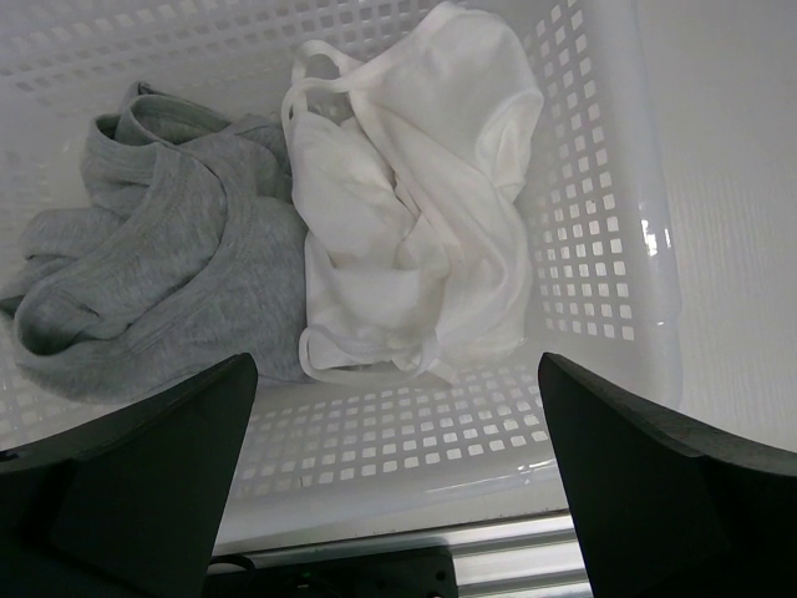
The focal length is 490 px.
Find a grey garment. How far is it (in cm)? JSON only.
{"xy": [142, 287], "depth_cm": 22.8}
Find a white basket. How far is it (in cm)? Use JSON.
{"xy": [333, 455], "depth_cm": 25.0}
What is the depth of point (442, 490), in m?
0.218
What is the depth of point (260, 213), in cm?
24.0
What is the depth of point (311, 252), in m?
0.246
